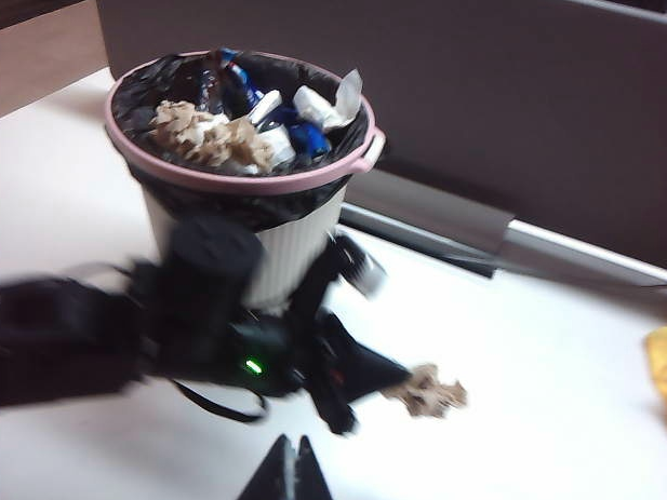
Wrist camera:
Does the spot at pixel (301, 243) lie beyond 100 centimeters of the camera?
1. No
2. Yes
1
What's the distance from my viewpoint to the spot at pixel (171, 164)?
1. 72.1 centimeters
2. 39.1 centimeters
2
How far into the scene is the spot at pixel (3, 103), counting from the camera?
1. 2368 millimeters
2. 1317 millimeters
1
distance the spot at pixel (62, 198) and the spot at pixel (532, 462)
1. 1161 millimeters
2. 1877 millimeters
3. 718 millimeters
3
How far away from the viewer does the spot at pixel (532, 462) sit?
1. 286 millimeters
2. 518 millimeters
2
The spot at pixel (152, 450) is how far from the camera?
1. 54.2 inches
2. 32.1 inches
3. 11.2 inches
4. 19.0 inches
4
